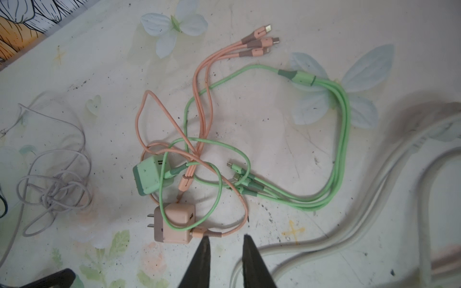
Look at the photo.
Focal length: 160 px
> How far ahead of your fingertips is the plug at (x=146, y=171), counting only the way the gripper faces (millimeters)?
113 millimeters from the fingertips.
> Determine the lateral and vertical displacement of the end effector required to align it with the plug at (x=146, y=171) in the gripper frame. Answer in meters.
It's 0.11 meters left and 0.03 meters down.
